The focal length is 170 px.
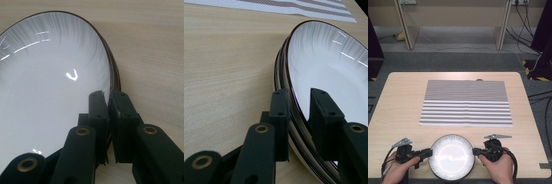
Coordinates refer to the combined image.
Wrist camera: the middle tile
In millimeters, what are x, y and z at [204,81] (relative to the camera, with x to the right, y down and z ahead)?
(-57, -8, 135)

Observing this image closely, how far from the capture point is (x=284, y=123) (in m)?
0.075

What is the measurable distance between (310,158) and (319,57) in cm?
13.4

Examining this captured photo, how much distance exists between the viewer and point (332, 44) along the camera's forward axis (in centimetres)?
20.6

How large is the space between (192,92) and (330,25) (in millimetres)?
166

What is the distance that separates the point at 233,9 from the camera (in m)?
0.194

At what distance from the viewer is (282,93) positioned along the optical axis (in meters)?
0.095

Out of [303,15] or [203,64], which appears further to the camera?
[303,15]

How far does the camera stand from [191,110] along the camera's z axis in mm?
121

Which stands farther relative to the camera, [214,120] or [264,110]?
[264,110]

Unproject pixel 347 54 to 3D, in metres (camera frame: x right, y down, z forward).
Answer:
(0.095, -0.050, 0.214)

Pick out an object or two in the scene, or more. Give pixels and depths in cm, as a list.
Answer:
- plate [353,88]: 20.8 cm

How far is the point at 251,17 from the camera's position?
0.203m

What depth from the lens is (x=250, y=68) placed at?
0.164 meters

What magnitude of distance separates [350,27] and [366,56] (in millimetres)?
180

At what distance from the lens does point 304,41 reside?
181 mm

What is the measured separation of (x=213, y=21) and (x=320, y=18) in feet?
0.666

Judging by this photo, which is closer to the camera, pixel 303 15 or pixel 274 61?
pixel 274 61
